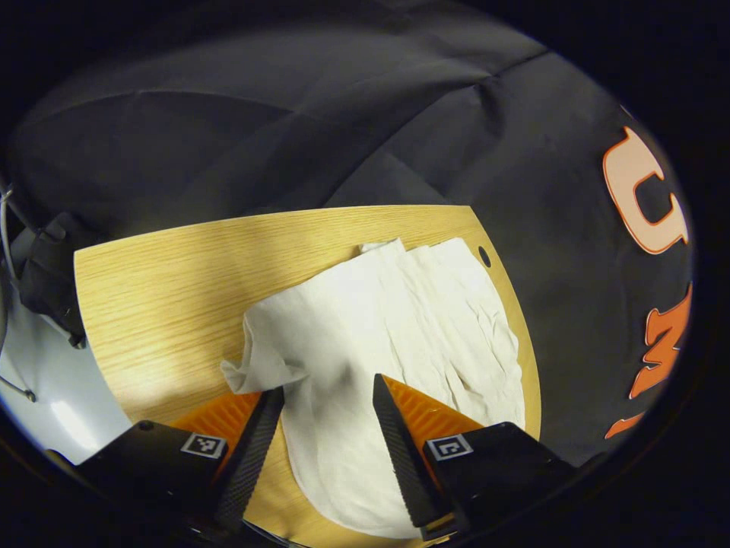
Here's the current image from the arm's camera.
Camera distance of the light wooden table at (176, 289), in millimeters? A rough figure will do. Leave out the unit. 122
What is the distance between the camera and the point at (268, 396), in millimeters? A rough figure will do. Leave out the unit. 106
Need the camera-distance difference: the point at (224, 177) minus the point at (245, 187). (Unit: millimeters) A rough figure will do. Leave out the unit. -71
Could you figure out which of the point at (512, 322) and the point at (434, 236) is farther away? point at (512, 322)
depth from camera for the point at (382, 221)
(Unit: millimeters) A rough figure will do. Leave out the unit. 298
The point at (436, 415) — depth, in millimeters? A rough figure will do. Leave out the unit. 92
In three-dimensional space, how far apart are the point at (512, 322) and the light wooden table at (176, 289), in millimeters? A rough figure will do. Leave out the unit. 634
